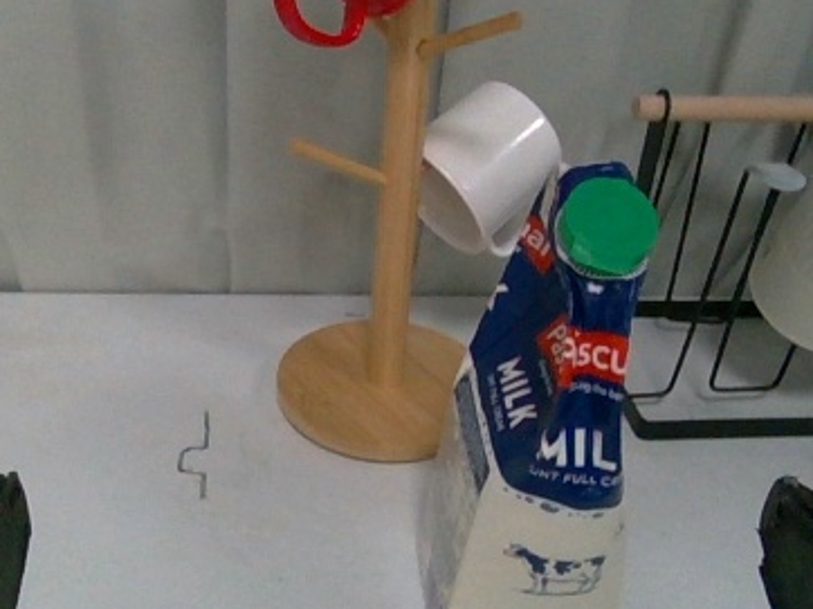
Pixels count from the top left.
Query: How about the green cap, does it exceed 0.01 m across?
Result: Yes
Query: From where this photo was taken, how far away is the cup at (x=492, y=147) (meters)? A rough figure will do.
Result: 0.46 m
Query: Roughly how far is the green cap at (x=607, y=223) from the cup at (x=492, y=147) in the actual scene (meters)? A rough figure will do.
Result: 0.18 m
